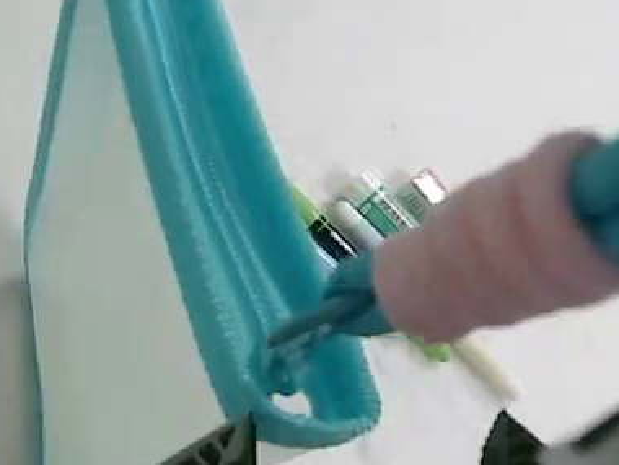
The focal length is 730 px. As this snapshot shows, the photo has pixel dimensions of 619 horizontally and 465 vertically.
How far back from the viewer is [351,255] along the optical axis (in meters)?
0.387

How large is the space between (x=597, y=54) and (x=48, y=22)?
384 mm

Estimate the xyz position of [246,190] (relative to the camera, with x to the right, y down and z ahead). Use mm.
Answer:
(-17, -11, 200)

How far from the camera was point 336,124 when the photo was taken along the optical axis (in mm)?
433

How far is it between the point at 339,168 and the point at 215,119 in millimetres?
222

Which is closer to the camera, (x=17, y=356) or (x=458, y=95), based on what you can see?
(x=17, y=356)

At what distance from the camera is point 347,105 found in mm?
443

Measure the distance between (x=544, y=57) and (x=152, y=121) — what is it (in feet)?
1.364

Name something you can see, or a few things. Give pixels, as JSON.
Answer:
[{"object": "teal pouch", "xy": [98, 268]}, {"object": "pink sleeve", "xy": [489, 260]}]

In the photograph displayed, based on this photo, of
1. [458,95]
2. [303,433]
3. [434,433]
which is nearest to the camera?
[303,433]

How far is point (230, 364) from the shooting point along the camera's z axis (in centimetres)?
16.2

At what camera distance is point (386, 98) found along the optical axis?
1.500 ft

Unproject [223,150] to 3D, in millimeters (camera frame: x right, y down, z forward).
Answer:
(-23, -22, 203)

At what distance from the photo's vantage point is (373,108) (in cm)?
45.0

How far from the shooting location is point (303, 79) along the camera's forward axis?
43.7 centimetres

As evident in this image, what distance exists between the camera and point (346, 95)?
44.5cm

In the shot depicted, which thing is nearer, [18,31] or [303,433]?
[303,433]

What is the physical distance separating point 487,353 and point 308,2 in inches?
9.28
